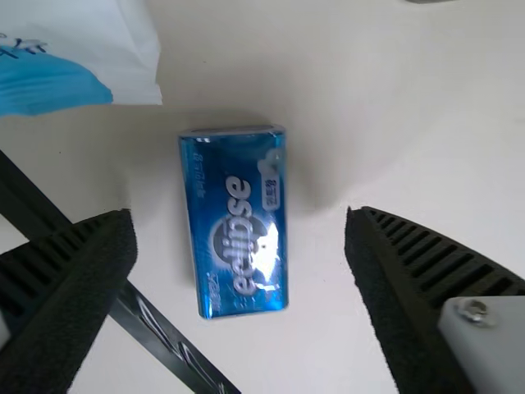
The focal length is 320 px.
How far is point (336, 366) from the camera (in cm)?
18.1
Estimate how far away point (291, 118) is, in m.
0.136
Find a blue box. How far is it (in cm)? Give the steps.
Location: (234, 167)
Endpoints: (189, 225), (285, 214)
Size in pixels = √((285 - 189)² + (225 - 214)²) = 97 px
Physical size ≈ 3.6 cm
Distance = focal length · physical size / size in pixels = 320 · 3.6 / 97 = 11.9 cm
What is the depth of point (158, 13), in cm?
11.8
